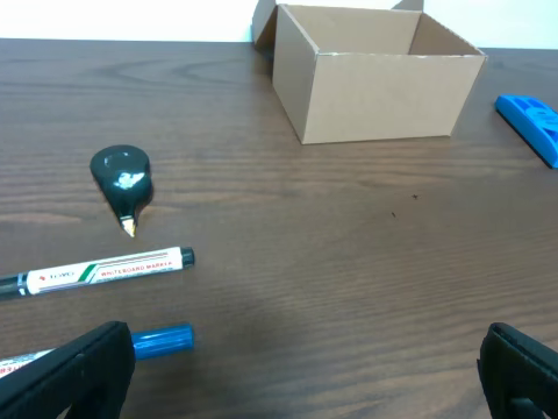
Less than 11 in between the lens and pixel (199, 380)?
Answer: yes
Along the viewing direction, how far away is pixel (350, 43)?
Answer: Pixel (350, 43) sits about 18.4 in away.
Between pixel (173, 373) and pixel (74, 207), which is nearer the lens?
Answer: Pixel (173, 373) is nearer.
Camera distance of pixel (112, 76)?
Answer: Approximately 18.2 in.
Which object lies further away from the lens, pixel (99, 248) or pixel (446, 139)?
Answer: Pixel (446, 139).
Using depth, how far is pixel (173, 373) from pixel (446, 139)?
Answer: 15.0 in or so.
